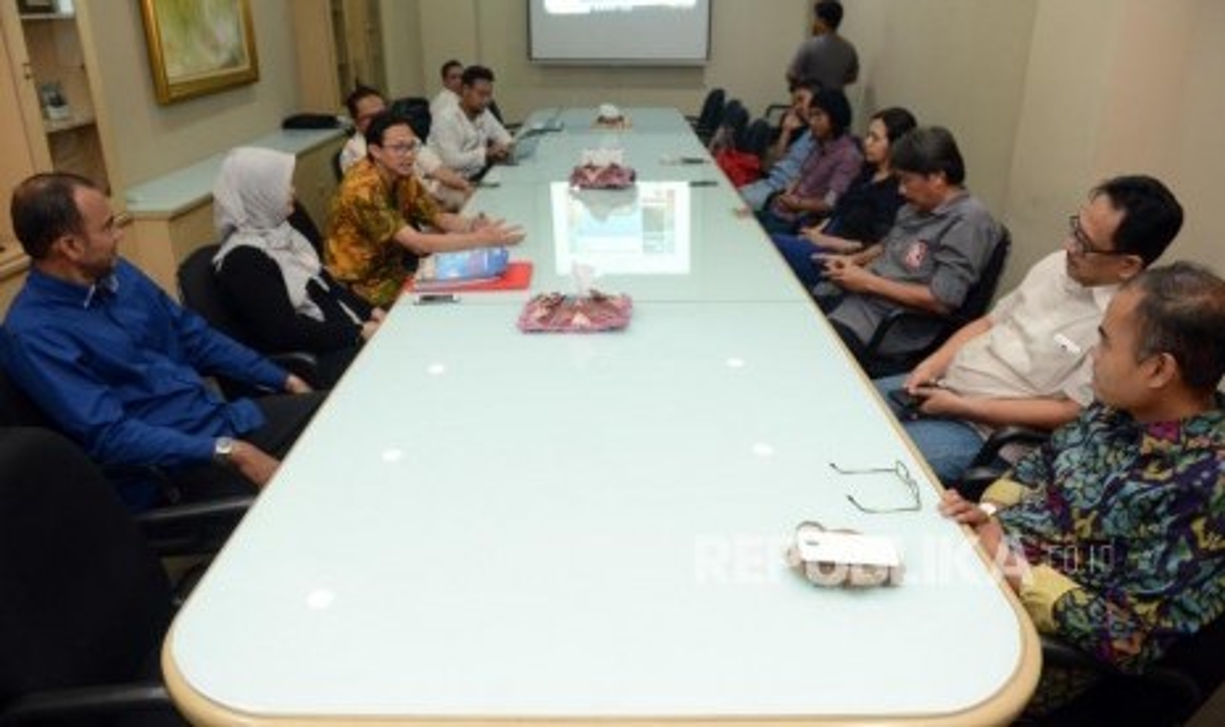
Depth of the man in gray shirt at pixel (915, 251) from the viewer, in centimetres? approximately 330.0 cm
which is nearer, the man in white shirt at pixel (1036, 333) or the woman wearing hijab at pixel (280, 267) the man in white shirt
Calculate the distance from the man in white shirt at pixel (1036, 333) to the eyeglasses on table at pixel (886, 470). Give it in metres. approximately 0.742 m
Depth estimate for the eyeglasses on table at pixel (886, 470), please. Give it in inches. approximately 84.8 in
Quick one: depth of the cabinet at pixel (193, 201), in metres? approximately 4.455 m
